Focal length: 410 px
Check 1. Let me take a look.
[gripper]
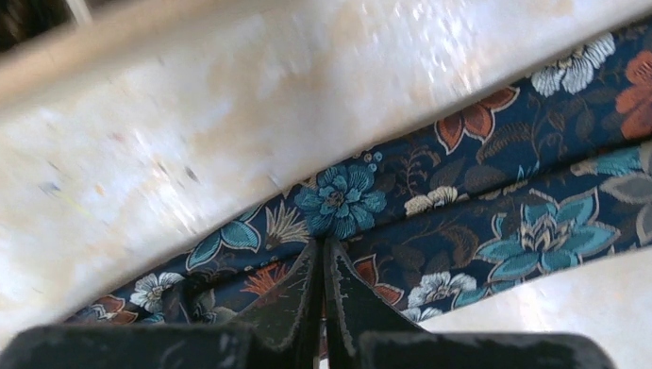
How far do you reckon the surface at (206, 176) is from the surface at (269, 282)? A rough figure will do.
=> 5 centimeters.
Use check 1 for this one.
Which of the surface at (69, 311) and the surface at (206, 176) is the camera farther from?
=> The surface at (69, 311).
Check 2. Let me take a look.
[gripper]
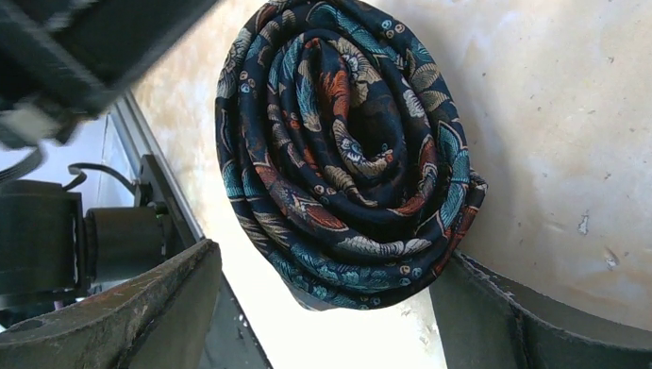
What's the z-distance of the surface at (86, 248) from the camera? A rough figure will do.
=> 31 centimeters.
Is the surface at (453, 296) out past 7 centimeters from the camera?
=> Yes.
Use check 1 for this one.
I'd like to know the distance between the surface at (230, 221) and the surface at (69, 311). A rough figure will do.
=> 9 centimeters.
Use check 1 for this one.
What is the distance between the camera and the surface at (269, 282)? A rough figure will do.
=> 15 centimeters.
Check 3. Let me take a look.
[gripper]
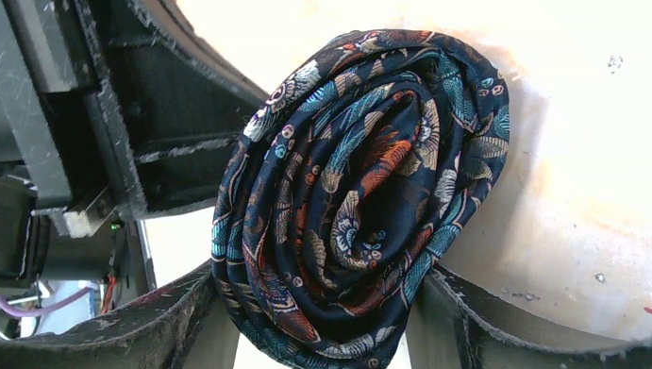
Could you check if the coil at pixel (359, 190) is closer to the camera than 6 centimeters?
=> No.
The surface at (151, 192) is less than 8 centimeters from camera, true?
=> No.
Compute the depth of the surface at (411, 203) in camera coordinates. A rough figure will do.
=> 11 centimeters.
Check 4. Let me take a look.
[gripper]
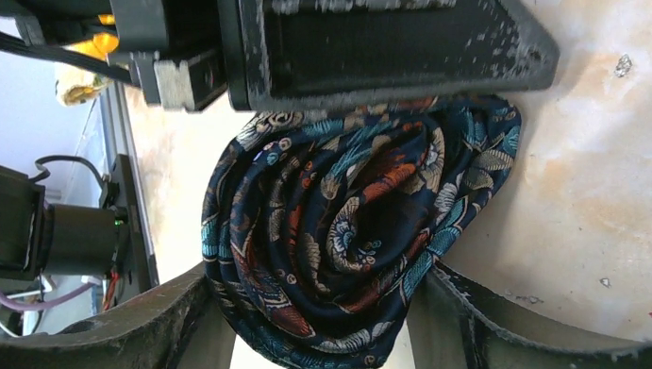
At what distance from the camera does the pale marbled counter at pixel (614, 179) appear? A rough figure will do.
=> 10 centimeters.
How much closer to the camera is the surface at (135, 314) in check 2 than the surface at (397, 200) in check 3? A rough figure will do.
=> 3 centimeters.
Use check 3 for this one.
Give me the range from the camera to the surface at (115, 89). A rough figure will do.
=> 13 centimeters.
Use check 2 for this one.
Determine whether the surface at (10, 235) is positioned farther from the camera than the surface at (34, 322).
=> Yes.
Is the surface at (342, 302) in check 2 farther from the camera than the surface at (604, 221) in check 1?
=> No.
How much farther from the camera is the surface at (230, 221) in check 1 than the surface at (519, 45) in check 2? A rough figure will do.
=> 3 centimeters.
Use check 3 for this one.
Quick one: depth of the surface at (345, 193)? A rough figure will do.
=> 11 centimeters.
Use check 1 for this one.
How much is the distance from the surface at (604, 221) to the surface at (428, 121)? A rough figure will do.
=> 7 centimeters.
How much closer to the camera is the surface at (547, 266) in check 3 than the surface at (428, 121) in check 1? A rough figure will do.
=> 2 centimeters.
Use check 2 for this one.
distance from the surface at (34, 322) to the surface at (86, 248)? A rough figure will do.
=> 27 centimeters.
